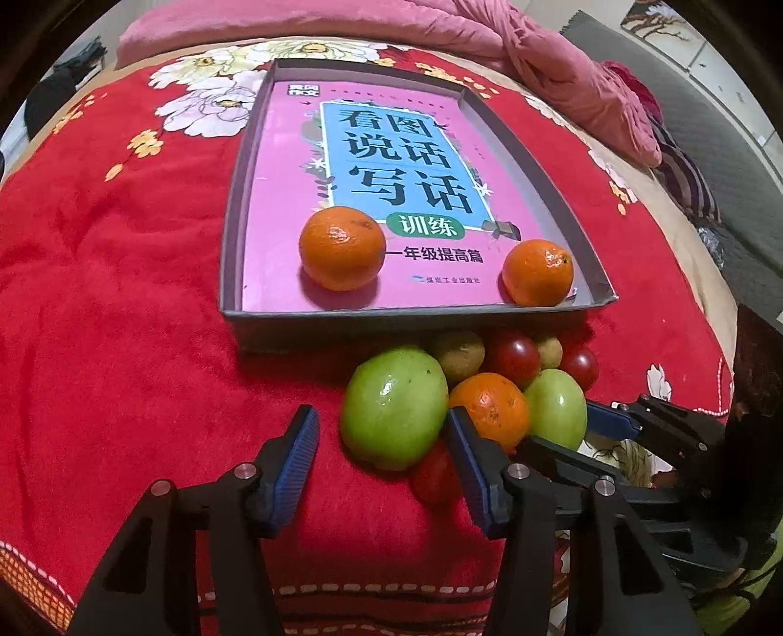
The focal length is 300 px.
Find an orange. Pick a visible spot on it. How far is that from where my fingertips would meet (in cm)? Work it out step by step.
Where the fingertips would meet: pixel (385, 413), depth: about 13.1 cm
Orange: pixel (341, 241), depth: about 11.8 cm
Ahead = object depth - fingertip depth = 11.8 - 13.1 = -1.3 cm
Right of the fingertips: about -1.8 cm
Down from the fingertips: about -7.3 cm
Straight-line distance = sqrt(ahead^2 + right^2 + down^2) = sqrt((-1.3)^2 + (-1.8)^2 + (-7.3)^2) = 7.6 cm
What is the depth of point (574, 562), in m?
0.053
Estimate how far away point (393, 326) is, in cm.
12.3
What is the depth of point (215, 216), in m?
0.145
